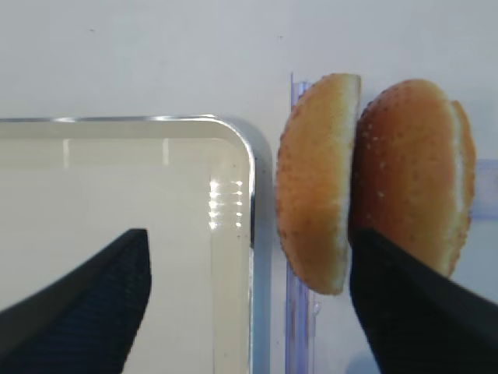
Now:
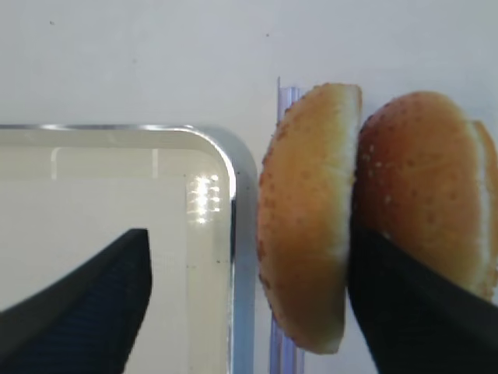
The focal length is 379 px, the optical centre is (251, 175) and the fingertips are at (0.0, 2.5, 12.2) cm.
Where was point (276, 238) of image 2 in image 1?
[292, 194]
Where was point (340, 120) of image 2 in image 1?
[343, 100]
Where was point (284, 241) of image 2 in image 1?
[298, 196]
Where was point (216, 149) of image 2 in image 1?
[236, 136]
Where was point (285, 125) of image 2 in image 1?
[298, 107]
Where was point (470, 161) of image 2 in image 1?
[447, 131]
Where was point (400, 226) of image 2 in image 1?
[391, 185]
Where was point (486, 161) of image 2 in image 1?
[460, 131]
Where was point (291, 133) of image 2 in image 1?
[304, 112]
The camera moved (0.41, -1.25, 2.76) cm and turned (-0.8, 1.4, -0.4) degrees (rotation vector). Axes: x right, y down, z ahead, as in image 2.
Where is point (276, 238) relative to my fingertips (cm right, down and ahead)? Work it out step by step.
In image 1: (292, 194)
Lens distortion: small
Without the rotation = (292, 194) rotated by (0.8, -1.4, 0.4) degrees = (283, 189)
Disparity in y = 189 − 238 = -49 px
Pixels from centre = 189 − 175 = 14 px
Depth = (focal length × move down − pixels from centre × move ahead) / disparity = (379 × (-1.25) − 14 × 2.76) / (-49) = (-473.75 − 38.64) / (-49) = -512.39 / (-49) = 10.5 cm
Right of the camera = (x − centre x) × depth / focal length = (276 − 251) × 10.5 / 379 = 0.7 cm
Down from the camera = (y − centre y) × depth / focal length = (238 − 175) × 10.5 / 379 = 1.7 cm
Offset = (right, down, depth) − fingertips = (0.7, 1.7, 10.5) − (0.0, 2.5, 12.2) = (0.7, -0.8, -1.7) cm
Between the fingers? maybe
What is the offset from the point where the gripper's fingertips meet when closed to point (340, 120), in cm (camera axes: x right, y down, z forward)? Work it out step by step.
In image 1: (343, 100)
Lens distortion: small
Without the rotation = (343, 100) rotated by (0.8, -1.4, 0.4) degrees = (334, 96)
Disparity in y = 96 − 120 = -24 px
Pixels from centre = 96 − 175 = -79 px
Depth = (focal length × move down − pixels from centre × move ahead) / disparity = (379 × (-1.25) − (-79) × 2.76) / (-24) = (-473.75 − (-218.04)) / (-24) = -255.71 / (-24) = 10.7 cm
Right of the camera = (x − centre x) × depth / focal length = (340 − 251) × 10.7 / 379 = 2.5 cm
Down from the camera = (y − centre y) × depth / focal length = (120 − 175) × 10.7 / 379 = -1.6 cm
Offset = (right, down, depth) − fingertips = (2.5, -1.6, 10.7) − (0.0, 2.5, 12.2) = (2.5, -4.1, -1.5) cm
Between the fingers? no
